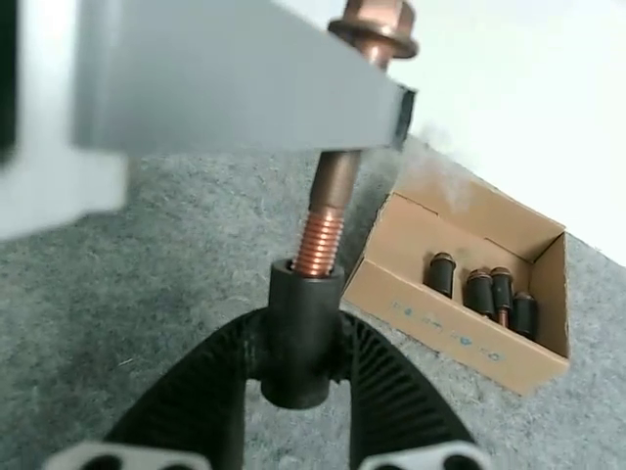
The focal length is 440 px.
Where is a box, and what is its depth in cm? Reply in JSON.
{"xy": [476, 224], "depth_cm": 41.5}
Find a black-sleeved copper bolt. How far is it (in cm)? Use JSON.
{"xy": [442, 266], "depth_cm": 36.1}
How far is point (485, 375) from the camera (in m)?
0.318
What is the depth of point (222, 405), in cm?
8.7
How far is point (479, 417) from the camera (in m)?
0.299
